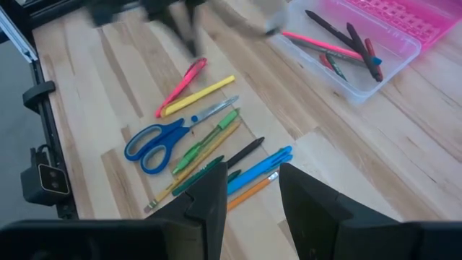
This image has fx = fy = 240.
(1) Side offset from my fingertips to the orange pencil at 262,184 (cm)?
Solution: 3.1 cm right to line up with the orange pencil at 262,184.
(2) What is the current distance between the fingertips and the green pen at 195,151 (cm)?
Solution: Close to 24.7 cm.
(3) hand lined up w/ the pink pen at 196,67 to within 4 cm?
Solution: no
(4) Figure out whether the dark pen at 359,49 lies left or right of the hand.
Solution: Confirmed: right.
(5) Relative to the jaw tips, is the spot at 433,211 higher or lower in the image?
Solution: The spot at 433,211 is lower in the image.
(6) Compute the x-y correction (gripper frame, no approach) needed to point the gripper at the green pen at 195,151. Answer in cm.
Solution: To center the green pen at 195,151 on the tool axis, the gripper moves 6.4 cm left and 9.3 cm down.
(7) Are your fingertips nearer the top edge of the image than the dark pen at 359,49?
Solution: No.
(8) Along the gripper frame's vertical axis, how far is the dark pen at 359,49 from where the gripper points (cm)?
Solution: In the gripper frame, the vertical correction needed to align with the dark pen at 359,49 is 4.8 cm up.
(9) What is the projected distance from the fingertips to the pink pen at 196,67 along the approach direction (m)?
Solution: 0.337 m in the pointing direction.
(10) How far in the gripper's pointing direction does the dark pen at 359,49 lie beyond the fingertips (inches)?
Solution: The dark pen at 359,49: 12.2 in.
